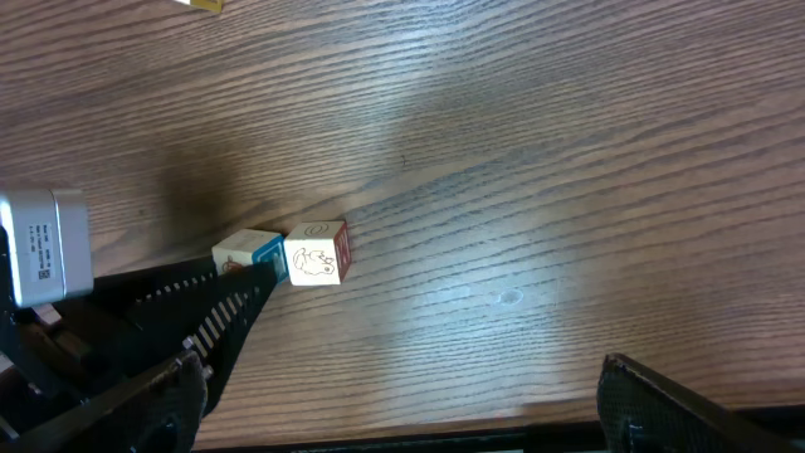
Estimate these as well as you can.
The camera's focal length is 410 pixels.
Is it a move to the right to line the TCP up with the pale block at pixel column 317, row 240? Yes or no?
No
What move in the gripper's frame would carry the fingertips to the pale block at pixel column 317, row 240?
4.7 cm left / 3.3 cm down / 13.5 cm forward
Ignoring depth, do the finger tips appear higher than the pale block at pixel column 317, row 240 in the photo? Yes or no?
No
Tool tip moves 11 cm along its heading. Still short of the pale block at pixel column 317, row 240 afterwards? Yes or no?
Yes
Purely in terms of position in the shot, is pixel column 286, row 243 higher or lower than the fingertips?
Higher
